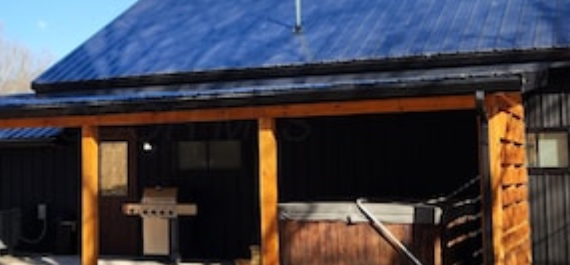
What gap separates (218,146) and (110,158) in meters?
2.19

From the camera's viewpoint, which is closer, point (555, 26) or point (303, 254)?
point (303, 254)

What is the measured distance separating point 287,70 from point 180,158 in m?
2.50

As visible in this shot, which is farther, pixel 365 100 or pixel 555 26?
pixel 555 26

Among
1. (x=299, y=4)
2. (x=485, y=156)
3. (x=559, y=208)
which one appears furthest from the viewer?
(x=299, y=4)

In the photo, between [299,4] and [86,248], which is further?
[299,4]

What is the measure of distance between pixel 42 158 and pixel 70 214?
1233 mm

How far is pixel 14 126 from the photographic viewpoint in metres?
10.9

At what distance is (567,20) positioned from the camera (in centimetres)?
1198

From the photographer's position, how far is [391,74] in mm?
12181

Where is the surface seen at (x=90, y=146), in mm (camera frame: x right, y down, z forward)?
(-2631, 190, 10417)

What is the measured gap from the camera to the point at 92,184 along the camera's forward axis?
1028 cm

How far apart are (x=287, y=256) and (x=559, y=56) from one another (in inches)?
183

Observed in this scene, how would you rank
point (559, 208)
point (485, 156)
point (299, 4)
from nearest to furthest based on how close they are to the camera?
point (485, 156) → point (559, 208) → point (299, 4)

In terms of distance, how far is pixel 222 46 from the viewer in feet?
46.1

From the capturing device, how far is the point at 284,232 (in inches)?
395

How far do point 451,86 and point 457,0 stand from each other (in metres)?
5.53

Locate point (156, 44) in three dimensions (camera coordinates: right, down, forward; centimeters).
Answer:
(-247, -168, 1486)

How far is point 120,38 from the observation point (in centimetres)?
1555

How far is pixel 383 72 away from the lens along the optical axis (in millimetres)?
12245

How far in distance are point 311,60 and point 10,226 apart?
20.6ft

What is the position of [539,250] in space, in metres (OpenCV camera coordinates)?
(3.49, 1.63, 11.50)

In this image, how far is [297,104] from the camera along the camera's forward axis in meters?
9.51
